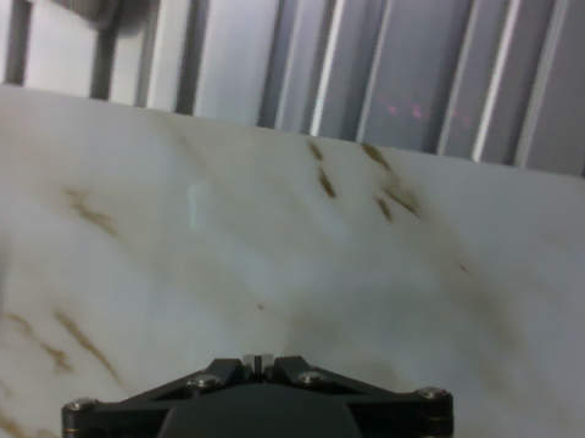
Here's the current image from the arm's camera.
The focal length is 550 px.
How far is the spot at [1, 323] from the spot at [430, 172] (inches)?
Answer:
8.9 in.
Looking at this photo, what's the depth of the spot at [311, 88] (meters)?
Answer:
0.262 m.
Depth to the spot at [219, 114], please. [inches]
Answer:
10.3 in.
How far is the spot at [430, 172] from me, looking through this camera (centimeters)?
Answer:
27.0 cm.
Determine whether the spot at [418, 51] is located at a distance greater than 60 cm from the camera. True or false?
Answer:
False.
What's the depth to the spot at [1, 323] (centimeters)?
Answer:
27.3 cm.
